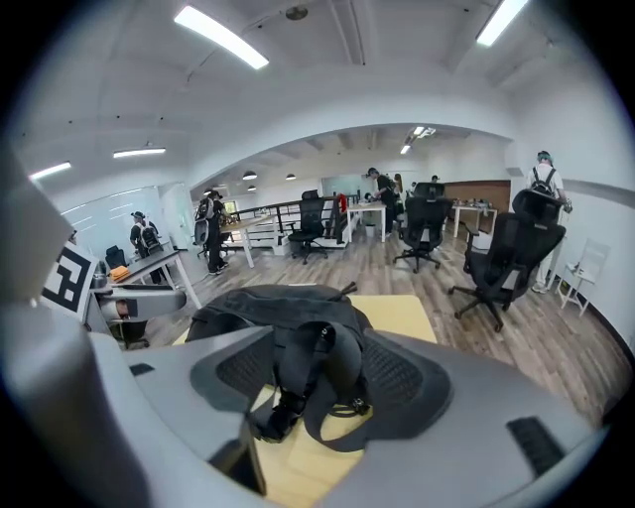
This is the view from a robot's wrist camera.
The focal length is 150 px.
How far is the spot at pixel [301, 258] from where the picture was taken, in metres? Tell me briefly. It's roughly 2.68 m from the lens.
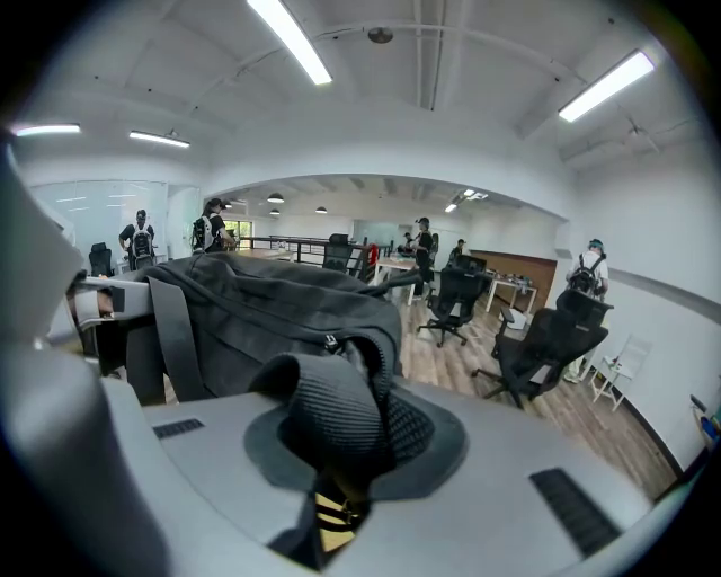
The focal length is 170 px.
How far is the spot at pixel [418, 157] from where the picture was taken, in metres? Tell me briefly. It's roughly 2.15 m from the lens.
